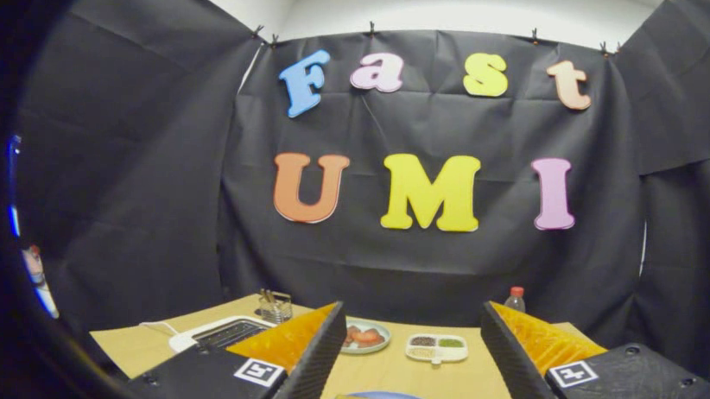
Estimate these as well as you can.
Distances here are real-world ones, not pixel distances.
How far is point 289,84 to point 229,180? Reply in plain English. Estimated: 23.0 in.
Check if point 229,180 is closer to camera than the table at 460,385. no
How distant is the table at 460,385 from point 219,294? Reply in plain English. approx 41.3 in
Between point 243,331 and point 219,294, which is further from where the shot was taken? Reply in plain English. Point 219,294, by depth.
closer one? point 396,199 / point 289,84
Reply in plain English. Point 396,199 is closest.
